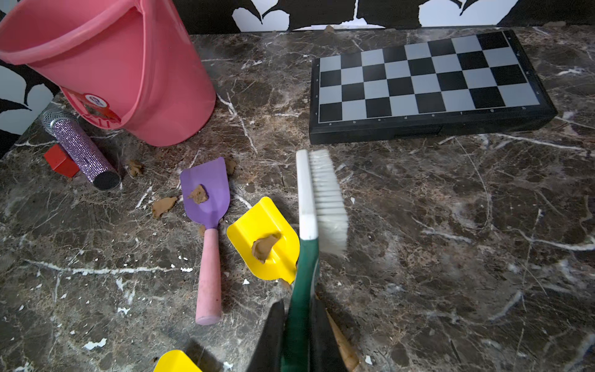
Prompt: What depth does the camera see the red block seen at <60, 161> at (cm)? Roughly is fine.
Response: 37

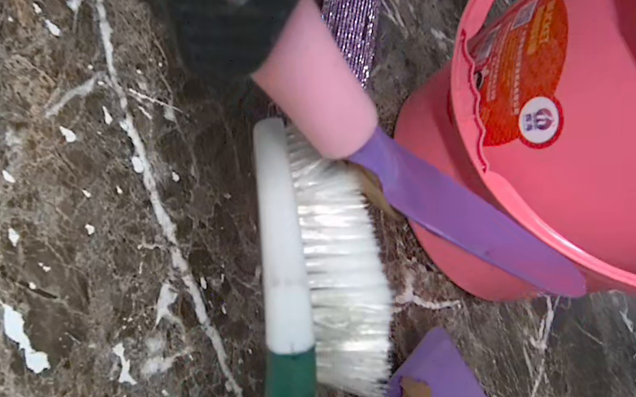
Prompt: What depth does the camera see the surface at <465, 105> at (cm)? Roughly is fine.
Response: 31

